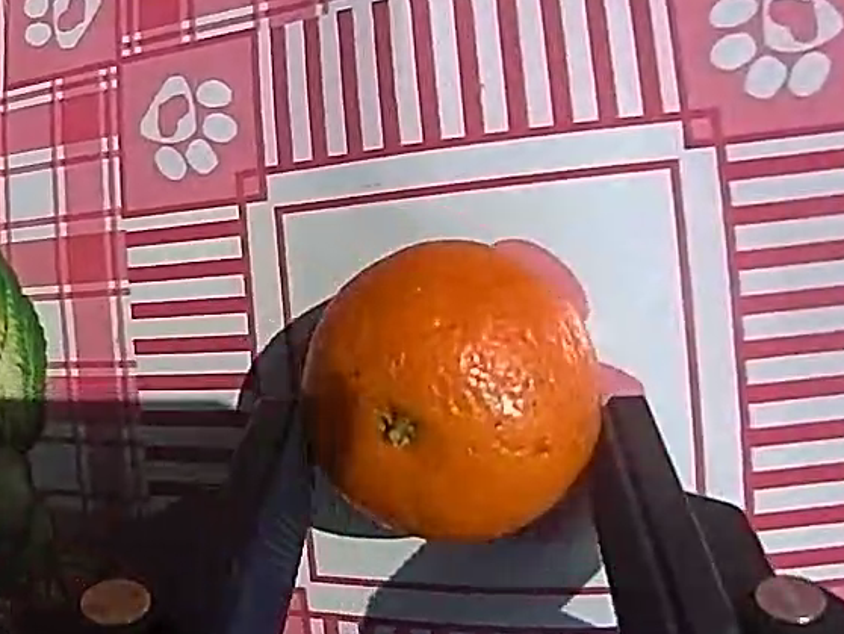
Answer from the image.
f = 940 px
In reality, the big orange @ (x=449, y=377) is 1.4 in wide.
